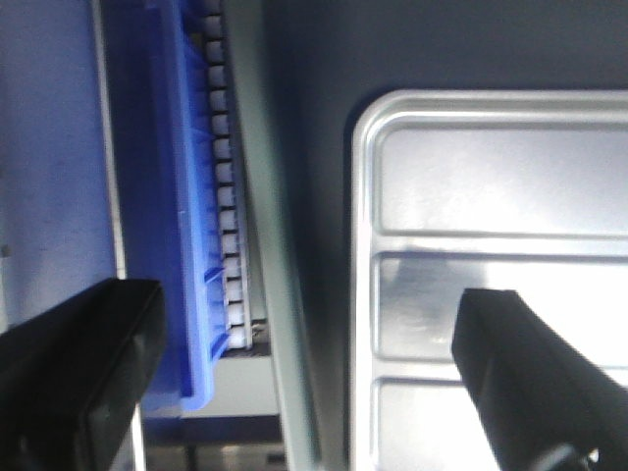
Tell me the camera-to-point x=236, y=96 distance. From the lens, point x=236, y=96 is about 15.8 centimetres away.
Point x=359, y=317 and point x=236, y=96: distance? The actual distance between point x=359, y=317 and point x=236, y=96 is close to 8.4 centimetres.
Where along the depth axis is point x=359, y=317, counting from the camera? Along the camera's viewing axis, point x=359, y=317 is 16.4 centimetres out.
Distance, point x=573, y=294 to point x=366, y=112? Point x=573, y=294 and point x=366, y=112 are 8.8 centimetres apart.
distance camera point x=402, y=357 Point x=402, y=357 is at a depth of 16.6 centimetres.
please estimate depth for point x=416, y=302 The z-distance from the camera to point x=416, y=302 is 16.4 centimetres.
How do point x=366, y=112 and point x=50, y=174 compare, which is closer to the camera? Of the two, point x=366, y=112 and point x=50, y=174, the one nearest the camera is point x=366, y=112.
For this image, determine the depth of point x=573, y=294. Seen from the camera, point x=573, y=294 lies at a depth of 15.6 centimetres.
